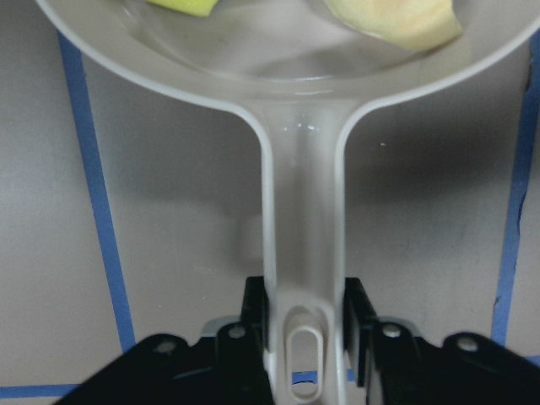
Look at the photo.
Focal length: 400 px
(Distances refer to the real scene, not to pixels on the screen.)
far object point (505,299) vs point (58,114)	Point (505,299).
range point (58,114) to point (505,299)	11.1 inches.
lens-to-point (506,130) distance	8.4 inches.
point (116,93) distance from lens	8.0 inches.
camera-to-point (508,207) distance	8.9 inches.
